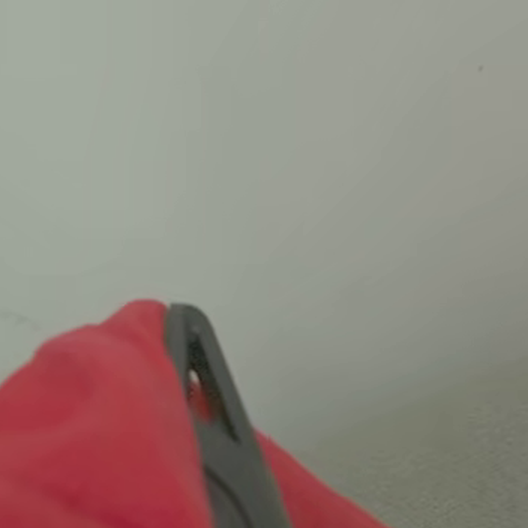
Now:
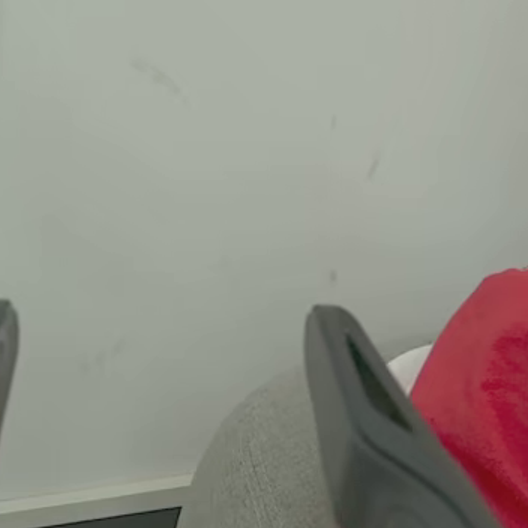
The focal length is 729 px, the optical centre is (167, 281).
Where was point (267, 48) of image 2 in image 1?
[109, 279]
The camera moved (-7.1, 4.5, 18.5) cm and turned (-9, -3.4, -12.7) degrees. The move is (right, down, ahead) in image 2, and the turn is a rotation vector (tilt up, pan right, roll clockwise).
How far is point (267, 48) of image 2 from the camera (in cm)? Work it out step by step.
Match in image 1: (109, 279)
Lens distortion: small
Corrected for the turn = (109, 279) rotated by (9, 3.4, 12.7) degrees = (166, 156)
Disparity in y = 156 - 48 = 108 px
Pixels from centre = 156 - 281 = -125 px
Depth = (focal length * move down - pixels from centre * move ahead) / disparity = (729 * 4.5 - (-125) * 18.5) / 108 = (3280.5 - (-2312.5)) / 108 = 5593 / 108 = 51.8 cm
